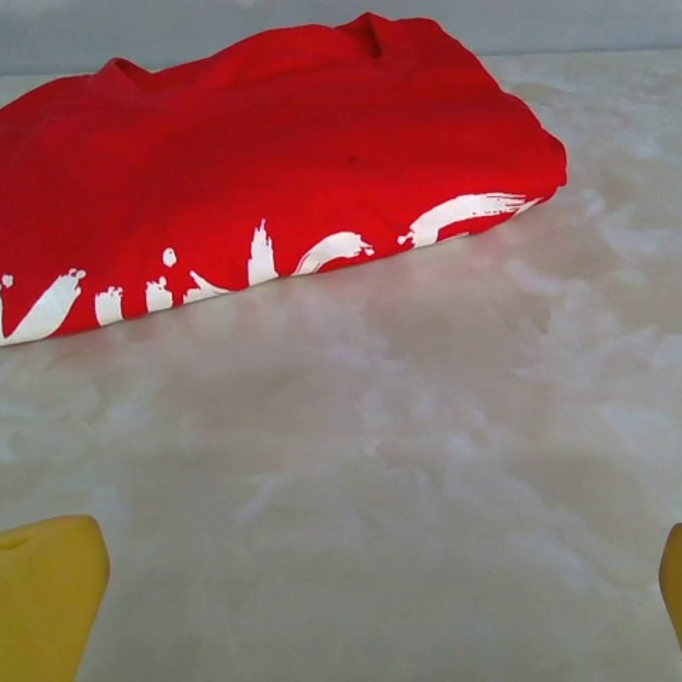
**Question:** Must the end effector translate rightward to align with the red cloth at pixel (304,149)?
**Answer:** No.

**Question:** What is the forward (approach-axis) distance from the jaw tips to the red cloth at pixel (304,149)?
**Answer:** Around 15.8 centimetres to go.

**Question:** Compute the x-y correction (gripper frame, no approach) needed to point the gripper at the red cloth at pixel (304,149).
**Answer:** Go 3.1 centimetres to the left and 4.5 centimetres up.

